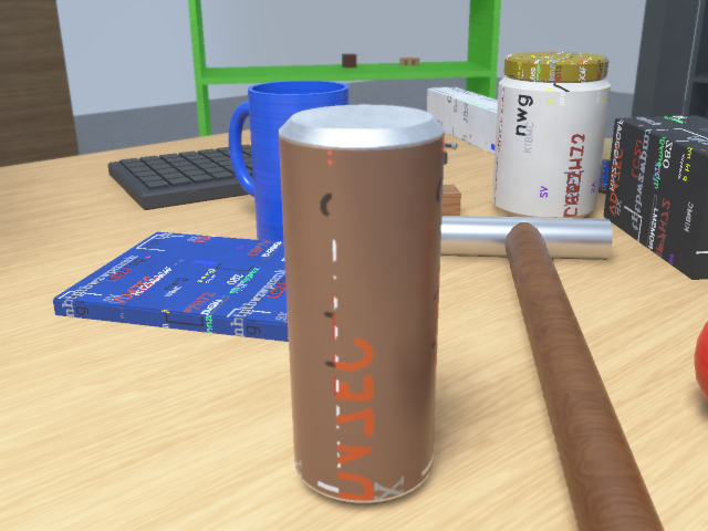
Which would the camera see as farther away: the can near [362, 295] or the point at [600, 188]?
The point at [600, 188]

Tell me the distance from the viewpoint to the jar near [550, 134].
Around 20.7 inches

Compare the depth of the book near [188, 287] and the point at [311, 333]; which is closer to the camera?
The point at [311, 333]

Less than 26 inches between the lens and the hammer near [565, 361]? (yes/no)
Yes

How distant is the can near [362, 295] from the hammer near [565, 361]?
Around 4.7 inches

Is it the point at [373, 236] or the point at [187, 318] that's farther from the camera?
The point at [187, 318]

